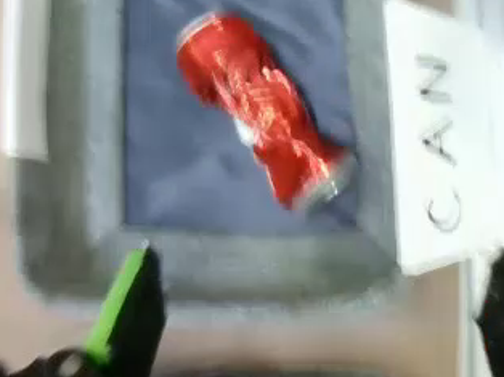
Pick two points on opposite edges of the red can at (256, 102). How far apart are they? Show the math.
Actual size ≈ 13.2 cm
Endpoints: (196, 24), (330, 198)
Apparent size = √((330 − 196)² + (198 − 24)²) = 220 px
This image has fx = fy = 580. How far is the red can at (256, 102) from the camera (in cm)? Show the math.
Depth = focal length × actual size / apparent size = 580 × 13.2 / 220 = 34.8 cm
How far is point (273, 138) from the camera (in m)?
0.336
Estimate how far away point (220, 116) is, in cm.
38.8
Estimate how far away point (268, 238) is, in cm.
36.6
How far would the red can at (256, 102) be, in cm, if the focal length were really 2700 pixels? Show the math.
Depth = focal length × actual size / apparent size = 2700 × 13.2 / 220 = 162.0 cm
